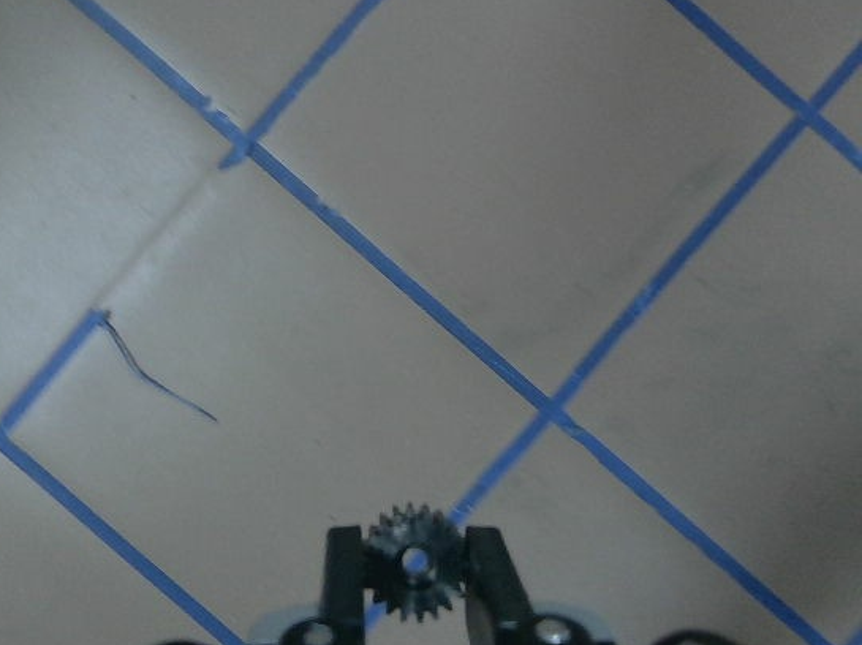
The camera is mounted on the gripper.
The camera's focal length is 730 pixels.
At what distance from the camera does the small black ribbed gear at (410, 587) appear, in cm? Roughly 14.3 cm from the viewpoint.
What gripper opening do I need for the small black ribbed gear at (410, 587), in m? About 0.019 m across.
